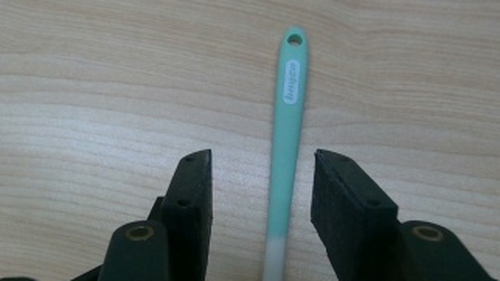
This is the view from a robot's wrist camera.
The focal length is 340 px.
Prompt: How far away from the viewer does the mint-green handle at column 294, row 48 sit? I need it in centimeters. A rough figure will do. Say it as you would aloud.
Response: Eighteen centimetres.

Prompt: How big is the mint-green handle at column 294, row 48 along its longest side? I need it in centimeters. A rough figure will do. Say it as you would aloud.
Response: Eleven centimetres.

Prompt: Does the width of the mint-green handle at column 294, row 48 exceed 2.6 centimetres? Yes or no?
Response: No.

